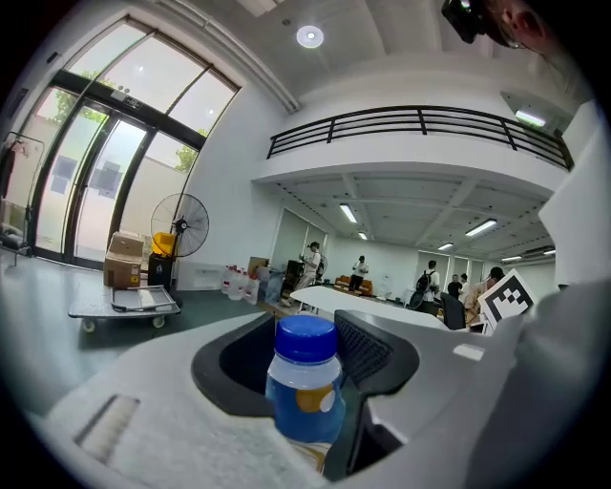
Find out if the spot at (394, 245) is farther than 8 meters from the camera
no
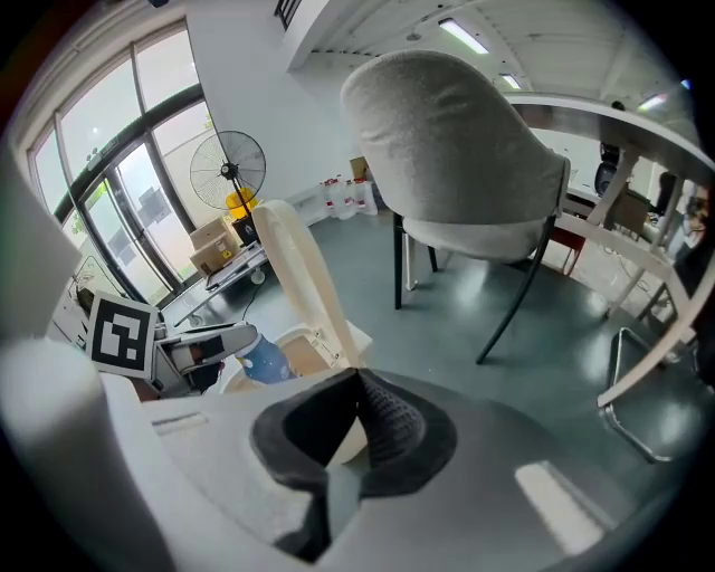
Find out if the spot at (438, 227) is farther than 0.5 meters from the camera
no
